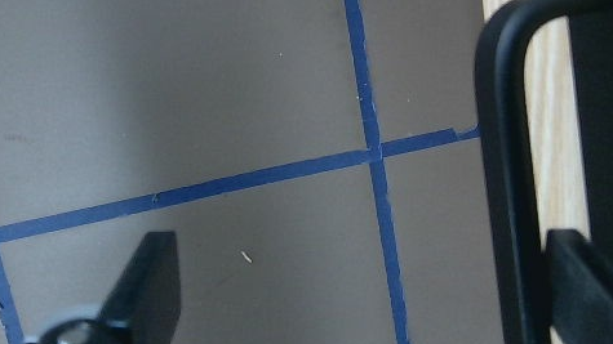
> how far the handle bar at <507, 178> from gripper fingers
Looks like 1.8 inches.
